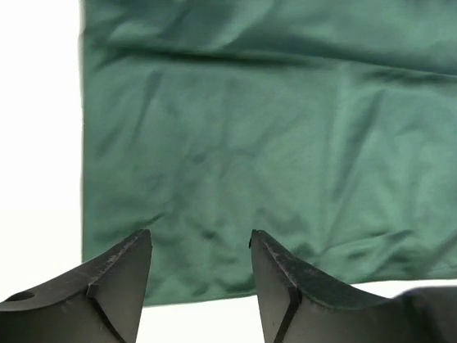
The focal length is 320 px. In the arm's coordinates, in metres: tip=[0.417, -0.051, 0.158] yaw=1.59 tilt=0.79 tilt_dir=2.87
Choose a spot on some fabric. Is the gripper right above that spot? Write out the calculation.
Fabric: at (309, 122)
Where the gripper would land: (160, 197)
Error right in the picture ≈ 0.147 m
Error up in the picture ≈ 0.069 m
Picture right, in the arm's axes = (cos(yaw), sin(yaw)) = (cos(1.59), sin(1.59)) = (-0.019, 1.000)
Picture up, in the arm's axes = (-sin(yaw), cos(yaw)) = (-1.000, -0.019)
Move = error right × picture right + error up × picture up = 0.147 × (-0.019, 1.000) + 0.069 × (-1.000, -0.019) = (-0.072, 0.146) m
Goal = tip + move = (0.417, -0.051) + (-0.072, 0.146) = (0.345, 0.095) m
Length of the move = √((-0.072)² + 0.146²) = 0.163 m
Lined up (within 0.02 m)? 0.163 ≥ 0.02, so no
